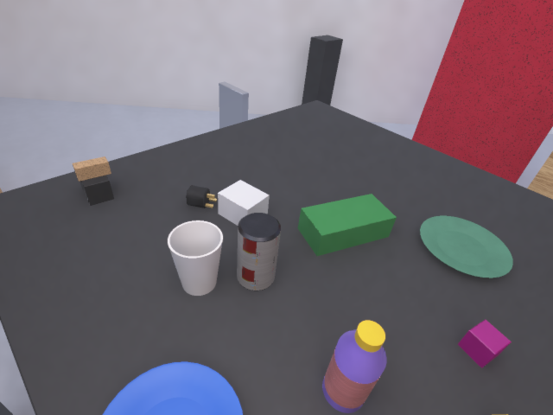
Question: Check whether the distance from the camera to the cup @ (193, 245) exceeds 400 millimeters.
Answer: yes

Question: How much depth separates pixel (157, 411) from pixel (136, 266) (millimeters)?
Answer: 174 millimeters

Question: I want to know how far the box @ (97, 189) is from the camera. (Unit: millimeters)
Answer: 671 millimeters

Question: Tell me the distance from the viewpoint to the plate @ (466, 246). (Unit: millimeters)
Answer: 680 millimeters

Question: what is distance of pixel (494, 267) to the camera
(Unit: millimeters)
Answer: 629 millimeters

Question: Looking at this photo, is pixel (189, 205) farther from the camera than pixel (317, 137)?
Answer: no

